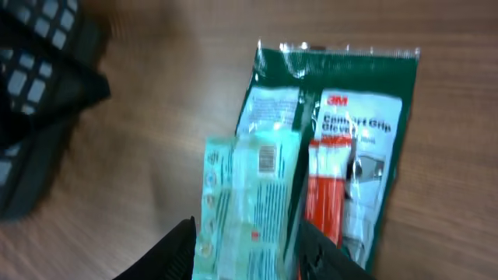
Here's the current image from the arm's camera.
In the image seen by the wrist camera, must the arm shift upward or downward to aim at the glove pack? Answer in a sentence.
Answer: In the wrist camera image, pointing straight at the glove pack requires the gripper to move up.
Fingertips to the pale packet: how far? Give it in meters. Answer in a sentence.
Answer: From the fingertips, the distance to the pale packet comes to 0.099 m.
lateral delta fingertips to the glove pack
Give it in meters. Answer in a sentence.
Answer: For the fingers to line up with the glove pack, the hand should shift 0.077 m right.
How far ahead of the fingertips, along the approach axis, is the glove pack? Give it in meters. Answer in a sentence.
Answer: In the pointing direction, the distance still to close between the jaws and the glove pack is 0.156 m.
